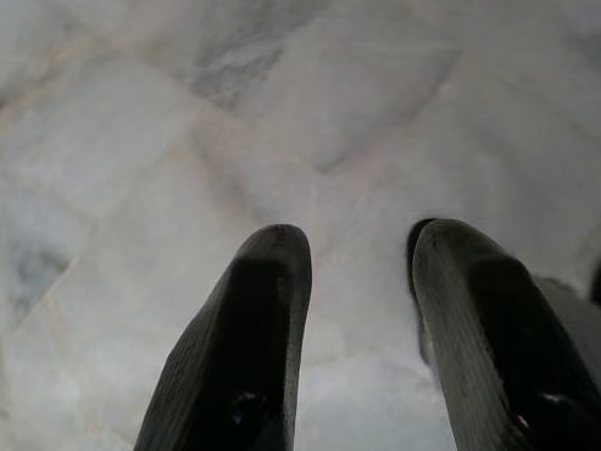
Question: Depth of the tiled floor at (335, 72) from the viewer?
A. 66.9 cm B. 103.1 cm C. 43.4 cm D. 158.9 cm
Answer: A

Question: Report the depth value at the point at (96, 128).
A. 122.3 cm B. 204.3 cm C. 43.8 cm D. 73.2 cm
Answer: D

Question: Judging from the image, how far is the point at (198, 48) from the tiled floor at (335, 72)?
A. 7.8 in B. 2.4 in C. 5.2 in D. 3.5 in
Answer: A

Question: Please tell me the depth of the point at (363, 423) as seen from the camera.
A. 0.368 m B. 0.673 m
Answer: B

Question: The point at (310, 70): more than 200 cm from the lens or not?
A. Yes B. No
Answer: B

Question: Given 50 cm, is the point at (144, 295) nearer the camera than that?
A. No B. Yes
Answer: A

